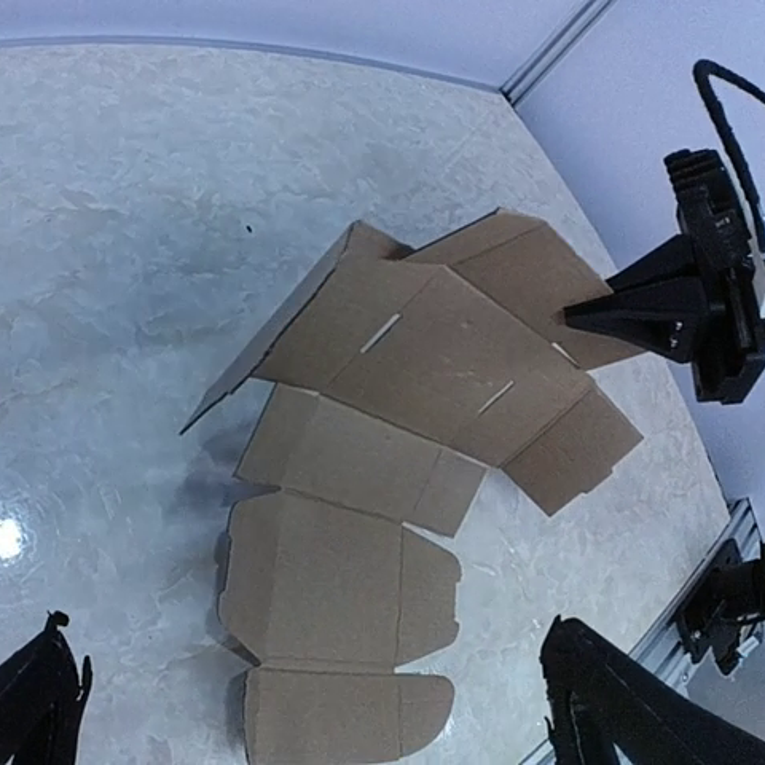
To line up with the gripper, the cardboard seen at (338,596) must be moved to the left in this image.
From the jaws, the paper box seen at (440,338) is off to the right as seen in the photo.
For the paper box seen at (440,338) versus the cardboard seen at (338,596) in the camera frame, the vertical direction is up.
